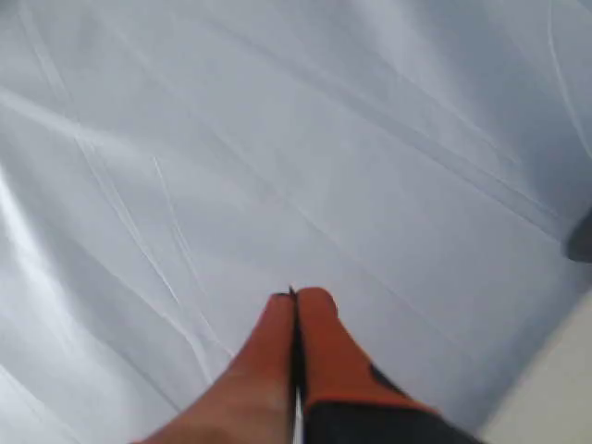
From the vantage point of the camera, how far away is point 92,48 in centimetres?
78.6

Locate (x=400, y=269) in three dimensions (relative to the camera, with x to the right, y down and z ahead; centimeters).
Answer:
(16.8, 10.6, 72.5)

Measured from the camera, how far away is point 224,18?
764 millimetres

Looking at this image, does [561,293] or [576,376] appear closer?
[576,376]

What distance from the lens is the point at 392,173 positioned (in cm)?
73.0

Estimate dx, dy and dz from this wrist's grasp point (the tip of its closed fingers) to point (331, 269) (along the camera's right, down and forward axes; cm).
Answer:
(5.8, 7.3, 61.2)

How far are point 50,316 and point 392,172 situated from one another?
0.623 m

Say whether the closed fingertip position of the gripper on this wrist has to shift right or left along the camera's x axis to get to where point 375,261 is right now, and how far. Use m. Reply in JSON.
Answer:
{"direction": "right", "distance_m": 0.126}

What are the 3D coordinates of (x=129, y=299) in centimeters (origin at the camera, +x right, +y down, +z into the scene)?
(-27.8, 16.1, 76.8)

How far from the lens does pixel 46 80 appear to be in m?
0.791

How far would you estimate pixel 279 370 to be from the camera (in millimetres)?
82

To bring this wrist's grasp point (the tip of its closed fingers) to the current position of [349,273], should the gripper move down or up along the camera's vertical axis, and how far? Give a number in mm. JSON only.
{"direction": "down", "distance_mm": 79}

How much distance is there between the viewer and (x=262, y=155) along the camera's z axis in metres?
0.753

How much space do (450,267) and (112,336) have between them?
0.564 metres

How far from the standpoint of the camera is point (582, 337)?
560 millimetres

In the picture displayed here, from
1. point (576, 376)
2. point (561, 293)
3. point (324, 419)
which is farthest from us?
point (561, 293)

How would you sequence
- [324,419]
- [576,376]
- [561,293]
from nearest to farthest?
[324,419]
[576,376]
[561,293]

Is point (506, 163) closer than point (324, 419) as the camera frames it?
No

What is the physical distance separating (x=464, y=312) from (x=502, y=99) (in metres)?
0.338

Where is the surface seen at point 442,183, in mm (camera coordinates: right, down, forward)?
(234, -31, 723)

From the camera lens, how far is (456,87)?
727 mm

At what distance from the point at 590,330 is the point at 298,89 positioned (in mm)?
528

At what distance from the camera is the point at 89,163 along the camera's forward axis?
783mm

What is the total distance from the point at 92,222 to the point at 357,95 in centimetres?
49.2

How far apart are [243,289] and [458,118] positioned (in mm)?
439

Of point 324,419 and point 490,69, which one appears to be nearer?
point 324,419

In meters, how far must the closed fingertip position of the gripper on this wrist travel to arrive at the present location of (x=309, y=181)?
0.626
